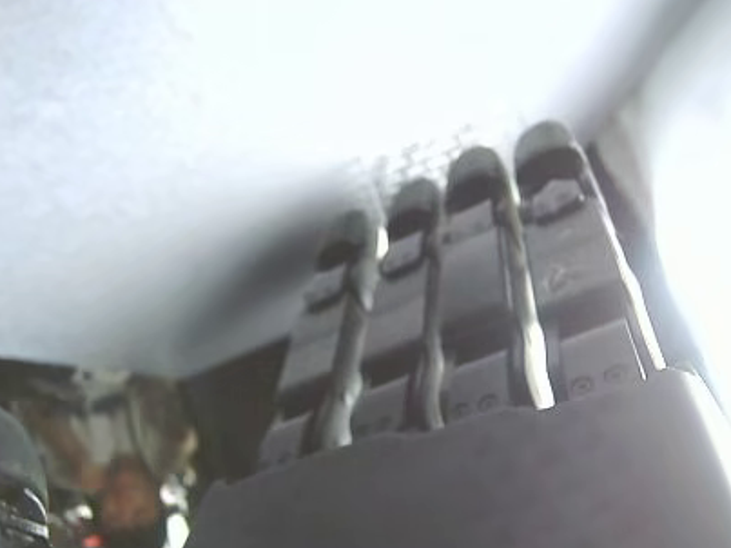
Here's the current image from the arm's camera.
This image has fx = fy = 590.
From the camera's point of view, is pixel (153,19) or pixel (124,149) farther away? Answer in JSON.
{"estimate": "pixel (124,149)"}
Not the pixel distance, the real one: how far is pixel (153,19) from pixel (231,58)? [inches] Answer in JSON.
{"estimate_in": 2}
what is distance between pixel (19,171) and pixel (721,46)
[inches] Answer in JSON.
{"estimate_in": 18}
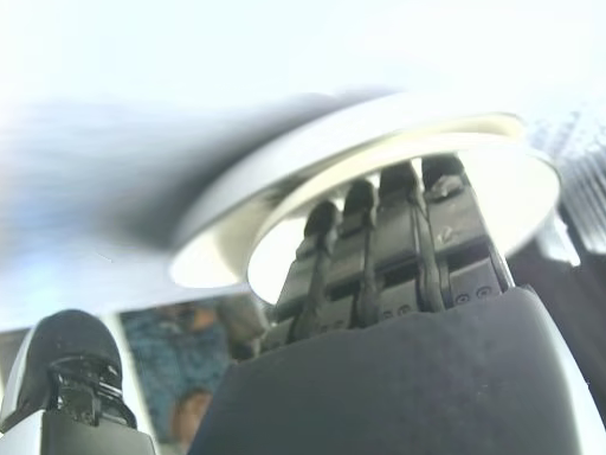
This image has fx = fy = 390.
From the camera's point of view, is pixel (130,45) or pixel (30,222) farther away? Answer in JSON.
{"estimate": "pixel (30,222)"}
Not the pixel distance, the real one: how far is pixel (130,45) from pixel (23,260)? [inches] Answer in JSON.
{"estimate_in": 5}
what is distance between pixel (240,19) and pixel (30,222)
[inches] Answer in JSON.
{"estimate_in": 5}
